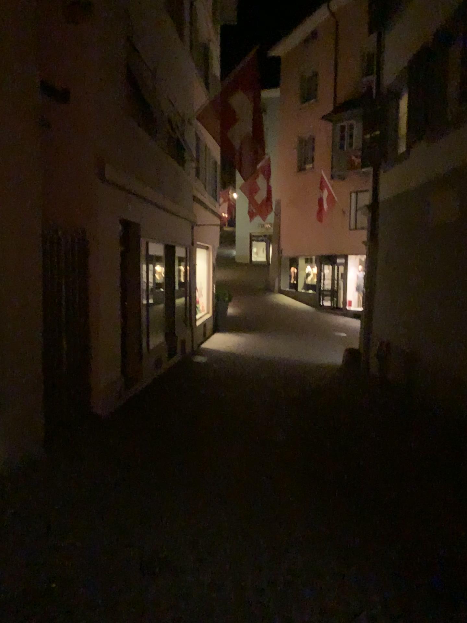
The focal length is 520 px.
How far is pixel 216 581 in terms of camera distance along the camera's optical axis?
277cm

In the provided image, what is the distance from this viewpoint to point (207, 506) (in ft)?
12.1

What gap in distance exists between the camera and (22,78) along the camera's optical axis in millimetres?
4223

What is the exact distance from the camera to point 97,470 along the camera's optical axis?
4234 millimetres

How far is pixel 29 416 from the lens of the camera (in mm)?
4512

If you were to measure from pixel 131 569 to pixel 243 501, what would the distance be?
112 centimetres

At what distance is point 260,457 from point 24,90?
3761 millimetres

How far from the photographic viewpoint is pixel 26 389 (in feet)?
14.7

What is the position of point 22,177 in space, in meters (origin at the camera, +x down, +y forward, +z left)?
(-1.05, 4.27, 1.74)

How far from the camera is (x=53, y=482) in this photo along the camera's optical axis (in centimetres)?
395

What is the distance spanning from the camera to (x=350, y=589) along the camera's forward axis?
8.98 ft

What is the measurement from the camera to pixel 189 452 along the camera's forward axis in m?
4.77

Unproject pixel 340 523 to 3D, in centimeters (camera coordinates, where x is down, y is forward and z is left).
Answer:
(148, 350, -73)

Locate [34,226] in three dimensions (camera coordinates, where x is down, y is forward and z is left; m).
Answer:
(-0.67, 4.45, 1.71)

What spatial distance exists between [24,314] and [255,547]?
2.70 meters
